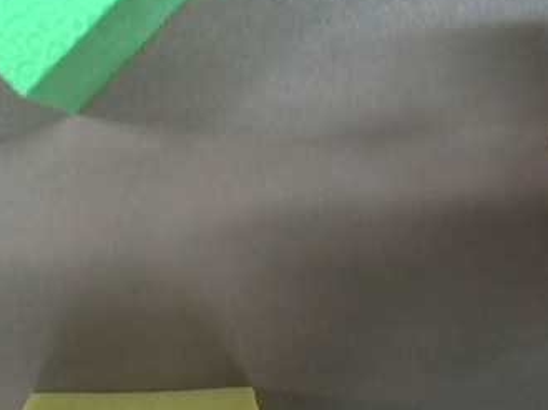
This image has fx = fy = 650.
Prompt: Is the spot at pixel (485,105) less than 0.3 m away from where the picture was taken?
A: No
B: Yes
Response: B: Yes

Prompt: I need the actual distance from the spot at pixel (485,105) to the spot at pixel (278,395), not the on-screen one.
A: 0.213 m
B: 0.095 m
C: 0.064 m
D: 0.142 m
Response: B: 0.095 m

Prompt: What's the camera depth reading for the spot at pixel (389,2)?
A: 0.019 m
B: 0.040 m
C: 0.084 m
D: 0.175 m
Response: D: 0.175 m

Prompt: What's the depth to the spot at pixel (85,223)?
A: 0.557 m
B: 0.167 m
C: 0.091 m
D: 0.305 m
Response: B: 0.167 m

